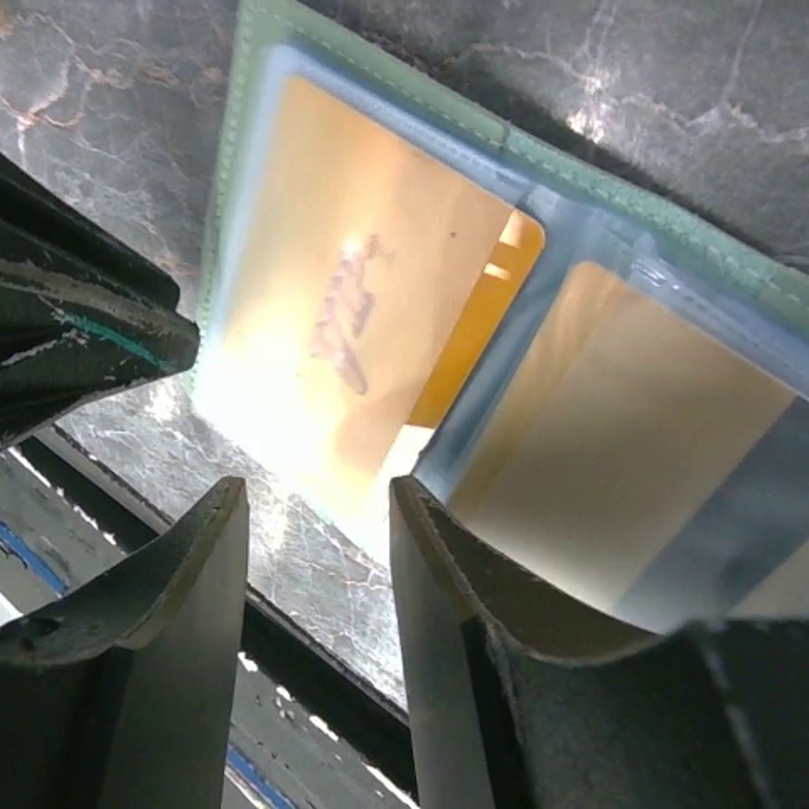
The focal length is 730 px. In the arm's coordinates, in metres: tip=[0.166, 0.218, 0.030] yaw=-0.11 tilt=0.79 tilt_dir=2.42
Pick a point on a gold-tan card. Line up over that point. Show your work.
Gold-tan card: pixel (375, 228)
Going straight down, the gripper lands at: (364, 460)
Offset right in the image ≈ 0.002 m
Offset up in the image ≈ 0.052 m
Image right, in the arm's axes = (cos(yaw), sin(yaw)) = (cos(-0.11), sin(-0.11)) = (0.994, -0.110)
Image up, in the arm's axes = (-sin(yaw), cos(yaw)) = (0.110, 0.994)
Move = offset right * image right + offset up * image up = 0.002 * (0.994, -0.110) + 0.052 * (0.110, 0.994) = (0.008, 0.051) m
Goal = tip + move = (0.166, 0.218) + (0.008, 0.051) = (0.174, 0.269) m
Length of the move = sqrt(0.008^2 + 0.051^2) = 0.052 m
Already lined up (within 0.02 m)? 0.052 >= 0.02, so no
